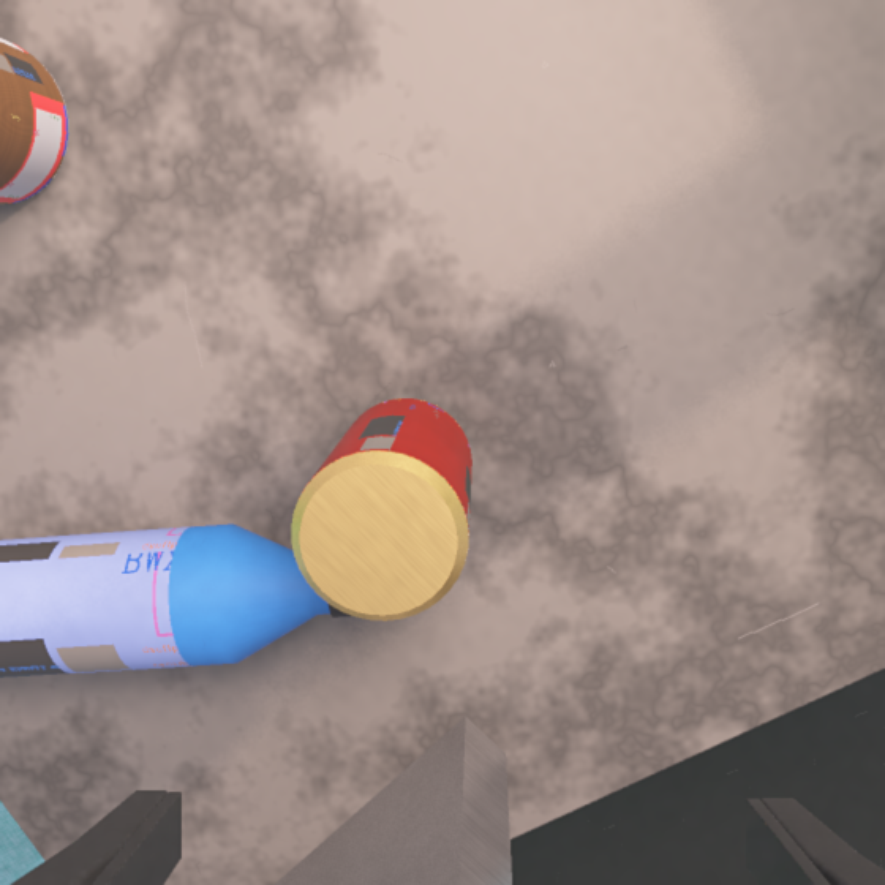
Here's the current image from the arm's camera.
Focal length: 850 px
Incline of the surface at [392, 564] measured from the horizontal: 0°
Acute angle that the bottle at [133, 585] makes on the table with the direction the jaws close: 5°
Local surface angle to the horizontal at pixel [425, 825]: 90°
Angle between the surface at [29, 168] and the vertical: 0°
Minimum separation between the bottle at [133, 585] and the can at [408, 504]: 1.1 cm
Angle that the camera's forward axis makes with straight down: 13°
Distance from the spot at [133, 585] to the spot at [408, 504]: 15.5 cm
